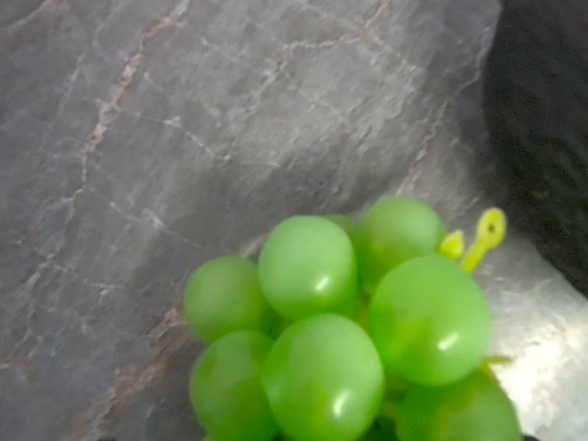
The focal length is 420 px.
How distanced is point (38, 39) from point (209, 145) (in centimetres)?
5.2

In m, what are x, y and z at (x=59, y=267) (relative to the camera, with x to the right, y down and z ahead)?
(-0.061, 0.012, 0.110)

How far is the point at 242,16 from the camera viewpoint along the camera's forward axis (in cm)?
11.2

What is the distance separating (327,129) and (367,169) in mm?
14

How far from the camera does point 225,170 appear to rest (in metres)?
0.111

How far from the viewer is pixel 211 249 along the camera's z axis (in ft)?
0.361

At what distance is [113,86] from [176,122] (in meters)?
0.019

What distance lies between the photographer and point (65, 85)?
0.111 meters

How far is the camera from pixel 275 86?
0.366 feet

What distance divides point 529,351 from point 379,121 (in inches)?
2.73

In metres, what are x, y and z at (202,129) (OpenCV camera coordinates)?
(-0.024, -0.022, 0.111)

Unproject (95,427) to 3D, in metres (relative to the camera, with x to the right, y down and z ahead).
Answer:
(-0.051, 0.050, 0.108)

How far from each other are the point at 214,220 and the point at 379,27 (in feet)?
0.214

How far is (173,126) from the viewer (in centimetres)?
11.1

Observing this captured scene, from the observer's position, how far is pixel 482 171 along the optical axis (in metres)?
0.111

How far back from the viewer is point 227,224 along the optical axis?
11.0 centimetres

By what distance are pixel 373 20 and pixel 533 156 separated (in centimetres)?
5.6

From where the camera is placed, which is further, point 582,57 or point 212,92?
point 212,92

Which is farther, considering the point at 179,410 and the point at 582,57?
the point at 179,410

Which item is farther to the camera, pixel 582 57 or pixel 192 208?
pixel 192 208

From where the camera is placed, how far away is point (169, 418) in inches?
4.26
